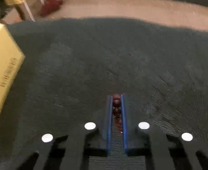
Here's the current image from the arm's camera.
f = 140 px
### If I'm looking through this camera, how far away is the mat at pixel 161,64? Report lengths in mm. Just the number.
243

### If I'm looking through this camera, how far away is the brown floor at pixel 138,7? Report lengths in mm. Just the number.
1097

### If I'm looking through this camera, how far away is the spot at pixel 33,48? Report lengths in mm. Just the number.
317

### If I'm looking through this camera, how far away is the spot at pixel 6,63? Report lengths in mm. Just the number.
248

### If I'm looking through this camera, how far away is the spot at pixel 157,30? Report lengths in mm. Just the number.
292

### If I'm looking through this camera, how far away is the spot at pixel 29,85? Report lengths in mm. Just the number.
262

